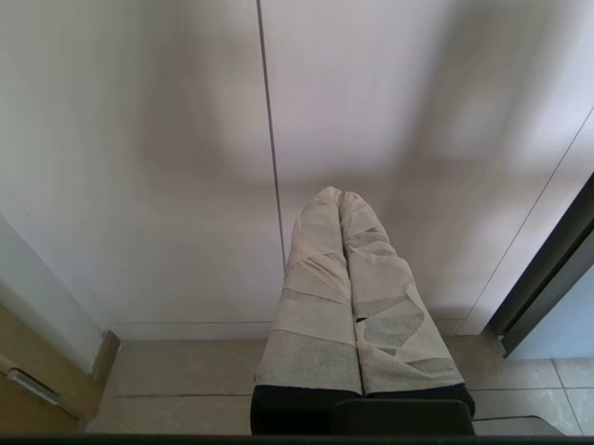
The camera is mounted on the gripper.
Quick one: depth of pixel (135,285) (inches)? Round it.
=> 35 in
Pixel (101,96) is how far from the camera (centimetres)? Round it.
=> 53 cm
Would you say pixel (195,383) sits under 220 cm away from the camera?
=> Yes
